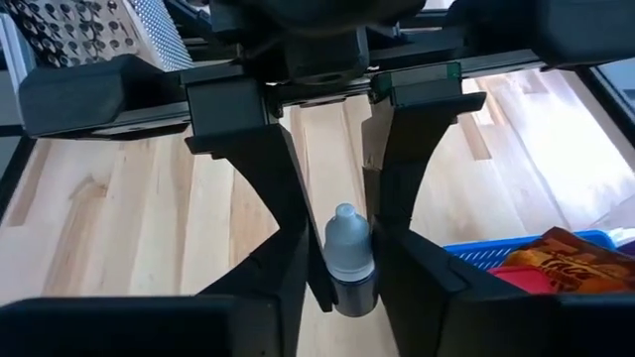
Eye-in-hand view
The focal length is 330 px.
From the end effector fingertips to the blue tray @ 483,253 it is 20.6 cm.
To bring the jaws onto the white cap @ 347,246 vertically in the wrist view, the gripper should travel 0.2 cm down.
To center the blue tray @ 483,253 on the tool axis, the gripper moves 12.7 cm right and 9.7 cm down.
